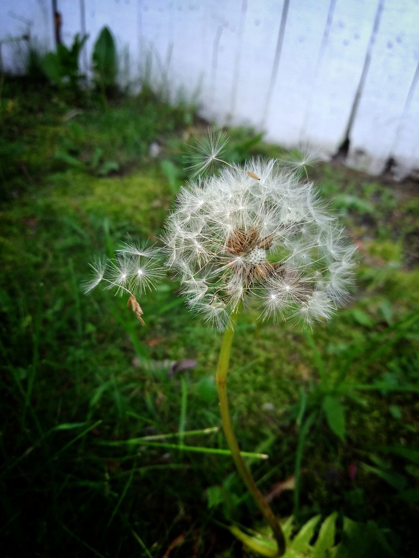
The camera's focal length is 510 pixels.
* **the green grass blade @ 179,446 distance to camera (millimeters):** 175
* **distance from camera to the broad green leaf @ 334,415 (millimeters):** 207
